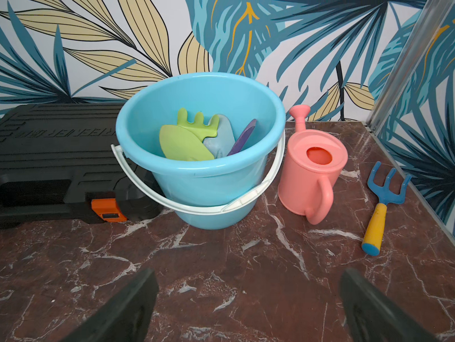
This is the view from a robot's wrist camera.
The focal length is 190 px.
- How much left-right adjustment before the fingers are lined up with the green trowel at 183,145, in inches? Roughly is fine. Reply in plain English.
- The lateral move that lines the hand up with the green trowel at 183,145 is 4in left.
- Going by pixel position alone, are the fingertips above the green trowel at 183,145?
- No.
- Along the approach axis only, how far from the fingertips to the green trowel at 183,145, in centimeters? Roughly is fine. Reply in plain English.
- The remaining forward travel before the fingers are even with the green trowel at 183,145 is 24cm.
